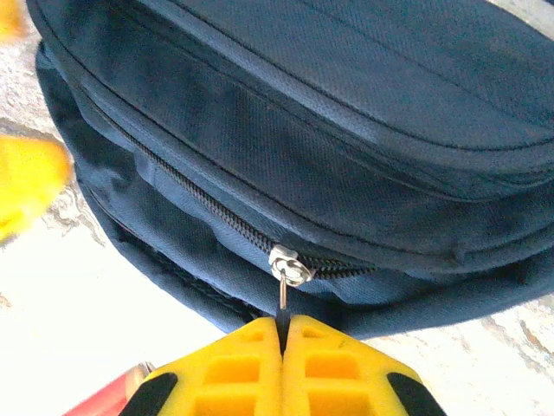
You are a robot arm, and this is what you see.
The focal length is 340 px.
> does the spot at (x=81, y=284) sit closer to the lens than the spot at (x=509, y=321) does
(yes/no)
No
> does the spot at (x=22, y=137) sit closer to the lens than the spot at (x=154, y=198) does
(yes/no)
No
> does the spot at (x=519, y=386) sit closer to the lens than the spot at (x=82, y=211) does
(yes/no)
Yes
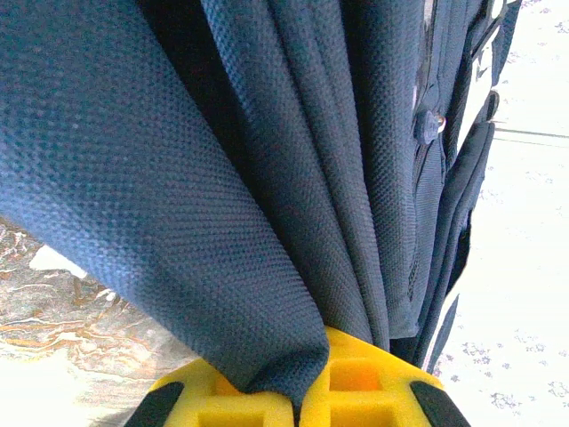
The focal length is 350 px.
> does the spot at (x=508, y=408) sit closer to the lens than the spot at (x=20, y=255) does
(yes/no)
No
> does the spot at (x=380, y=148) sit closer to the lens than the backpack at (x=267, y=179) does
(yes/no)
No
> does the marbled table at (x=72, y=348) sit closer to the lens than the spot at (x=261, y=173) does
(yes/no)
No
